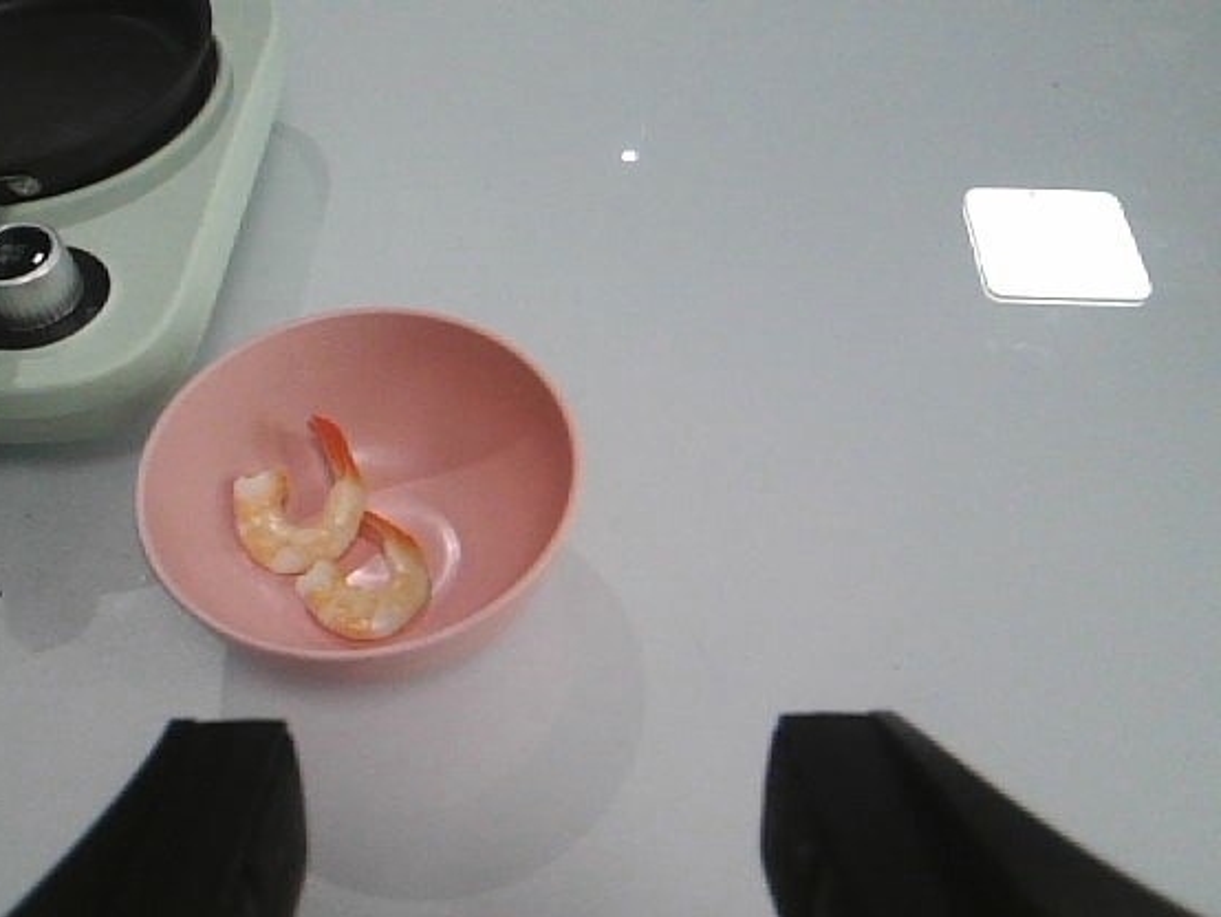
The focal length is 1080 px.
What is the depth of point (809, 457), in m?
0.40
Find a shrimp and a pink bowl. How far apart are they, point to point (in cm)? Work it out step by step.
Shrimp: pixel (362, 611), depth ≈ 35.4 cm
Pink bowl: pixel (459, 428), depth ≈ 38.3 cm
Difference across the image ≈ 6.9 cm
Depth difference = 38.3 - 35.4 = 2.9 cm
Total distance = √(difference across the image² + depth difference²) = √(6.9² + 2.9²) = 7.5 cm
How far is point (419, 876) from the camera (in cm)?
31.6
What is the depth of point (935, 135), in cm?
51.6
